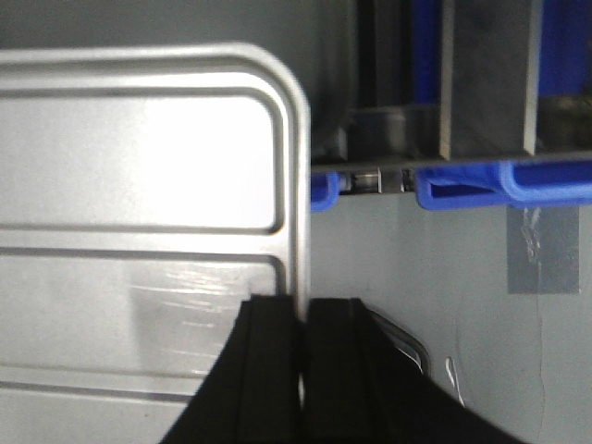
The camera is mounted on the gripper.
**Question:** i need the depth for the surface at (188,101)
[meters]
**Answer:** 0.126 meters

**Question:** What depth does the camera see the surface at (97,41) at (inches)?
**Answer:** 9.8 inches

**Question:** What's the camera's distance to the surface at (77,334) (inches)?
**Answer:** 5.4 inches

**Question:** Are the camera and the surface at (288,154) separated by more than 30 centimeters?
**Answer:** no

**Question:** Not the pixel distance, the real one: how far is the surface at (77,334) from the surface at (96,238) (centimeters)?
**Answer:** 3.1 centimeters

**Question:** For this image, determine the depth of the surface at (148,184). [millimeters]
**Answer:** 126 millimeters

